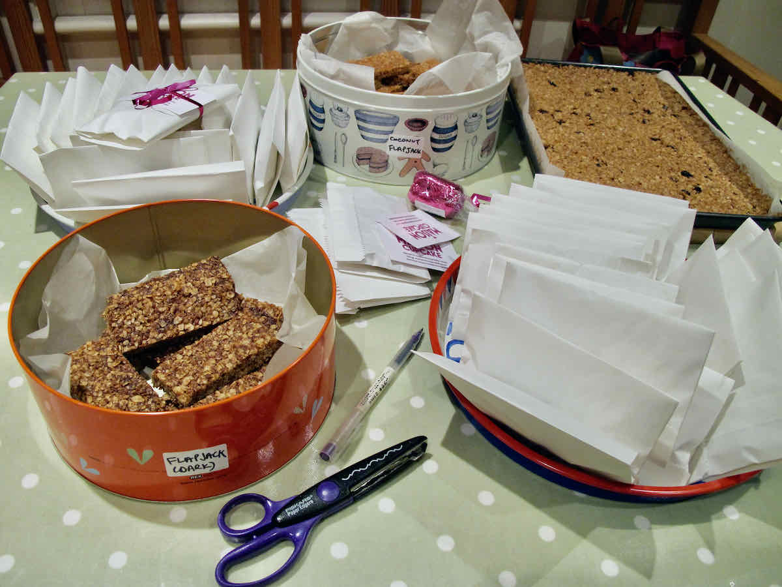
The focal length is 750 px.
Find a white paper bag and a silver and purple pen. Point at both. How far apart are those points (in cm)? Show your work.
White paper bag: pixel (609, 332), depth ≈ 44.0 cm
Silver and purple pen: pixel (369, 400), depth ≈ 50.9 cm
Gap in the image plane ≈ 15.1 cm
Depth gap = 50.9 - 44.0 = 6.9 cm
Straight-line distance = √(gap in the image plane² + depth gap²) = √(15.1² + 6.9²) = 16.6 cm
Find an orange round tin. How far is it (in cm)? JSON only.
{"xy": [187, 432], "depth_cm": 41.3}
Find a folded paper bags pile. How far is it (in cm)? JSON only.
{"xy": [363, 248], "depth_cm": 60.0}
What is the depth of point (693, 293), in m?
0.48
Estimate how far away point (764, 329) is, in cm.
45.8
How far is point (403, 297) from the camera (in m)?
0.59
